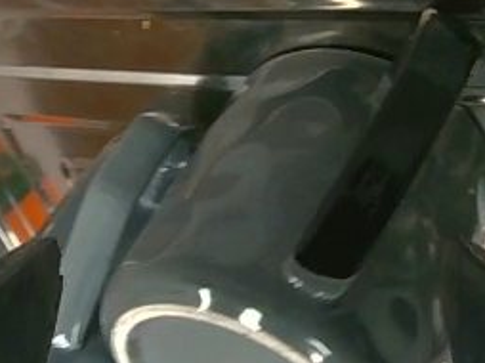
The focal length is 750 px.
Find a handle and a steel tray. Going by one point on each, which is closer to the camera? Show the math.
Handle: pixel (382, 144), depth ≈ 15.3 cm
Steel tray: pixel (218, 2), depth ≈ 20.5 cm
Depths: 15.3 < 20.5
Closer to the camera: handle
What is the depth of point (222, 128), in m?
0.202
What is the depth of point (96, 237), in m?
0.213
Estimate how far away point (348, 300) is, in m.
0.155
